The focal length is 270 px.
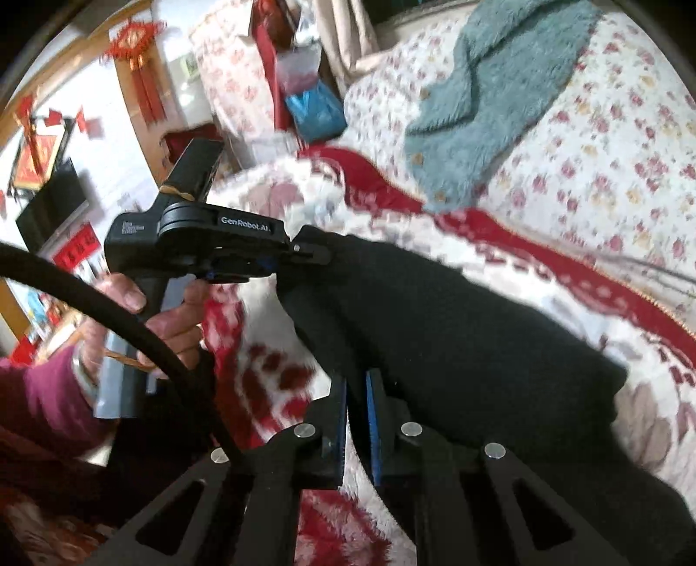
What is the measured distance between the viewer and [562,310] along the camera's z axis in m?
0.208

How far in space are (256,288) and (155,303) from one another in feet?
0.532

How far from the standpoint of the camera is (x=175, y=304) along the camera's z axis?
165mm

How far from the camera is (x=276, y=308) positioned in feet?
0.960

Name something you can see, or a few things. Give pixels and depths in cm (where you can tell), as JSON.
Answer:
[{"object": "pants", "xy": [457, 331]}, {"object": "blanket", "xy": [283, 370], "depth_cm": 23.0}, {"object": "black cable", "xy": [128, 318]}]

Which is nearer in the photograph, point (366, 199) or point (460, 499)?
point (460, 499)

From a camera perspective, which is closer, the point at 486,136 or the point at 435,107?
the point at 486,136

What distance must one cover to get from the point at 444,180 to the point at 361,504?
1.742ft

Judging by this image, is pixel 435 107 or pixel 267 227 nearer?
pixel 267 227

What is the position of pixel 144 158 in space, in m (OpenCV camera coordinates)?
(-1.454, -1.070, 1.252)

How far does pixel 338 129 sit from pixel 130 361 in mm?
1169

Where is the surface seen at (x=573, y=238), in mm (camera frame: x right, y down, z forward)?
(337, -108, 291)

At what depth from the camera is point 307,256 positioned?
22.1 cm

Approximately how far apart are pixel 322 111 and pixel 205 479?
1.172m

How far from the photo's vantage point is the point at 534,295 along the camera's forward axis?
9.21 inches

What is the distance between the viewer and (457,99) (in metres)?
0.380

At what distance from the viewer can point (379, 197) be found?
23.09 inches

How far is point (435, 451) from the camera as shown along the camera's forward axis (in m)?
0.069
